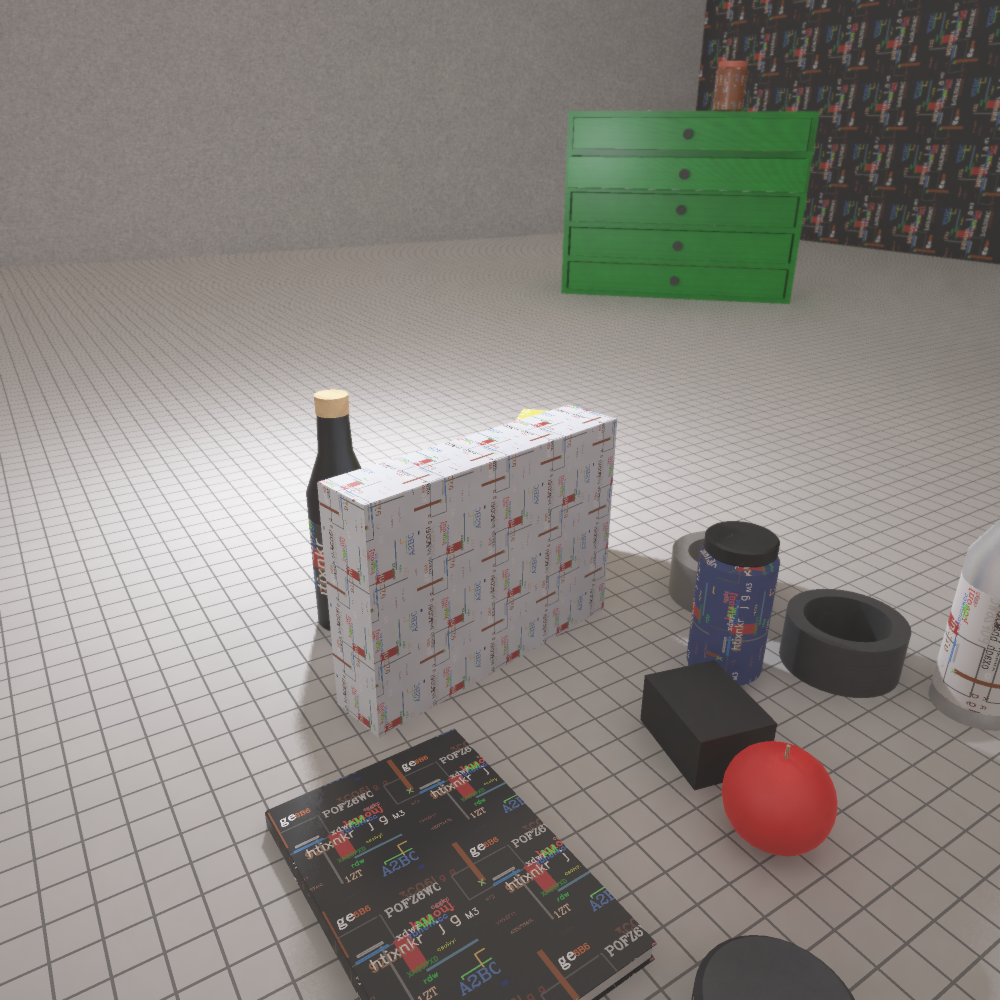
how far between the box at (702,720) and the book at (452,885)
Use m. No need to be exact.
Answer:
0.22 m
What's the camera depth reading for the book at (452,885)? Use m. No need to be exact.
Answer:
0.50 m
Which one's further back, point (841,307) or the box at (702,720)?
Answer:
point (841,307)
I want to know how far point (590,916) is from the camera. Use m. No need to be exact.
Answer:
0.48 m
